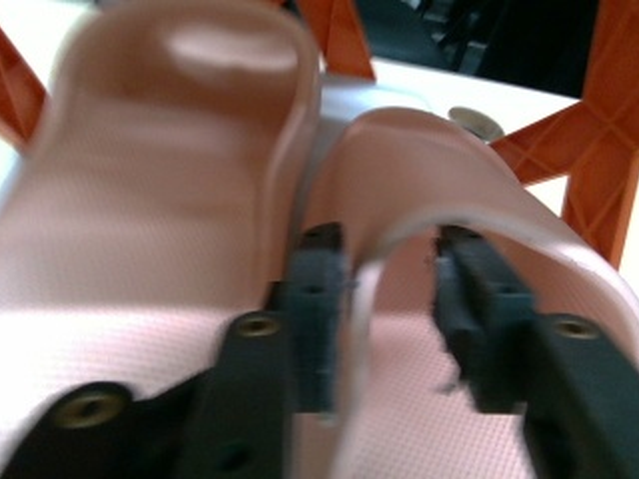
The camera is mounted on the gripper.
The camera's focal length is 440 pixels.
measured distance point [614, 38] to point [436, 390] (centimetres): 16.5
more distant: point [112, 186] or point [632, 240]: point [632, 240]
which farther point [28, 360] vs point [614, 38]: point [614, 38]
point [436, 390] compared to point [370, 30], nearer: point [436, 390]
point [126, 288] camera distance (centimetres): 12.4
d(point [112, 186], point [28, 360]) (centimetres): 6.3
